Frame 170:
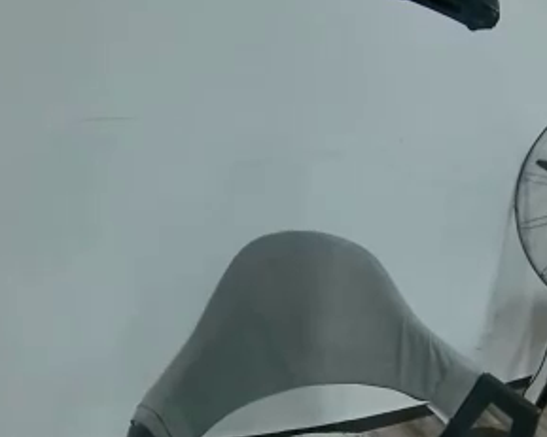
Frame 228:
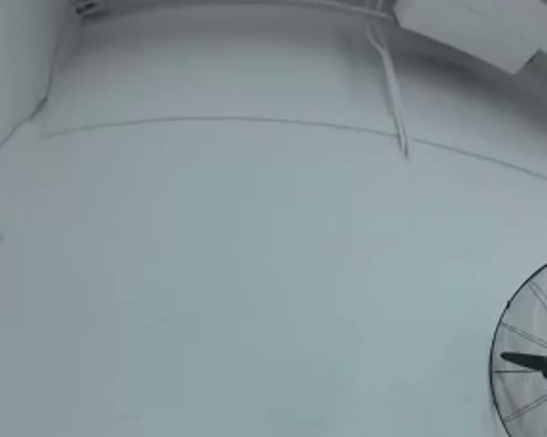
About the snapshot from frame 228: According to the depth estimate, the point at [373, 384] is 79.9cm from the camera.
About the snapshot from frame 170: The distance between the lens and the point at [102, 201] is 73.0cm.
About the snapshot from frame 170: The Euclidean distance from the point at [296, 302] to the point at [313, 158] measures 44.9cm.
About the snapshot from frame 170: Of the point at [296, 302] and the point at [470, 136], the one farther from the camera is the point at [470, 136].
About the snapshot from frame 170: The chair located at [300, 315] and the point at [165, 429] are 26.2cm apart.
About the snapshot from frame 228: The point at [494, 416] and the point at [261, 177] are 137.3cm apart.
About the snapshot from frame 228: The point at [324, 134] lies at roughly 135.8cm from the camera.
